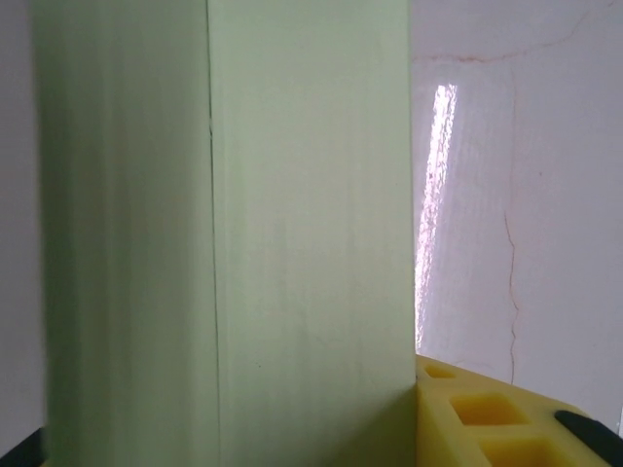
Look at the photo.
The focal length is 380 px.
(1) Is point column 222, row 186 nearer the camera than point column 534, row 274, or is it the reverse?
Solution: point column 222, row 186
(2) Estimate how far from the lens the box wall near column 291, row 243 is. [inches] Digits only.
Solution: 2.6
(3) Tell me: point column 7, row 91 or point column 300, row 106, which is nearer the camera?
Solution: point column 300, row 106
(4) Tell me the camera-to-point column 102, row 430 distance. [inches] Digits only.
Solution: 2.3
